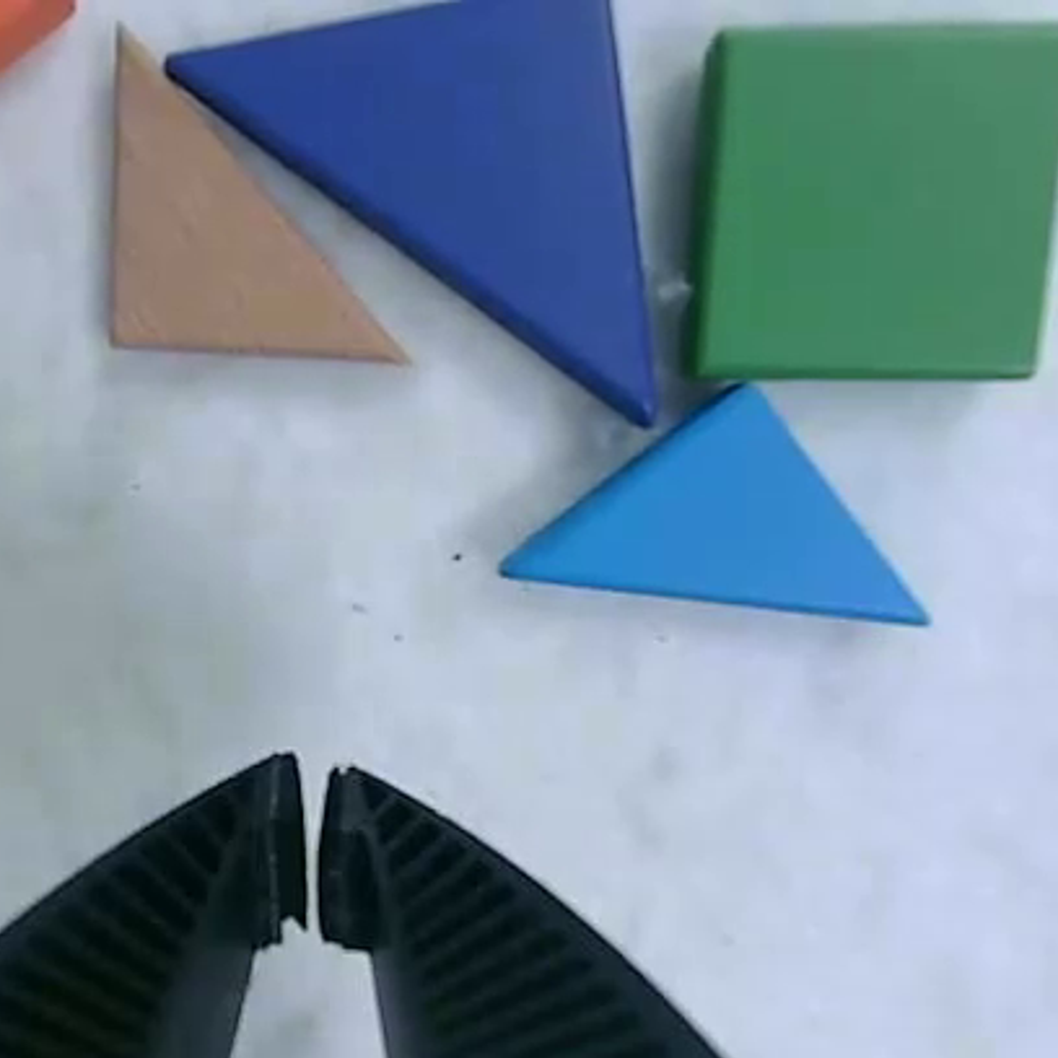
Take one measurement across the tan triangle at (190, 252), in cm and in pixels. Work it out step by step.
Physical size ≈ 2.3 cm
Edges: (109, 319), (266, 191)
Size in the image = sqrt((266 - 109)^2 + (319 - 191)^2) = 203 px
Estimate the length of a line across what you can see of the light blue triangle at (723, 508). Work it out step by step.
Physical size ≈ 2.4 cm
Edges: (713, 603), (738, 387)
Size in the image = sqrt((738 - 713)^2 + (603 - 387)^2) = 217 px
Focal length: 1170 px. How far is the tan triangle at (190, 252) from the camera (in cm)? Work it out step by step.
Distance from the camera = focal length * physical size / size in the image = 1170 * 2.3 / 203 = 13.3 cm
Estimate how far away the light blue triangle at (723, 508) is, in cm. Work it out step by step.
Distance from the camera = focal length * physical size / size in the image = 1170 * 2.4 / 217 = 12.9 cm
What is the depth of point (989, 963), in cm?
14.7
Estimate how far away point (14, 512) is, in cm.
14.5
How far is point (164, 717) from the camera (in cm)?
14.9
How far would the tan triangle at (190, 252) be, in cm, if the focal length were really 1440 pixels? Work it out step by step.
Distance from the camera = focal length * physical size / size in the image = 1440 * 2.3 / 203 = 16.3 cm
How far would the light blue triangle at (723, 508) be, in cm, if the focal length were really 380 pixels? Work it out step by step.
Distance from the camera = focal length * physical size / size in the image = 380 * 2.4 / 217 = 4.2 cm
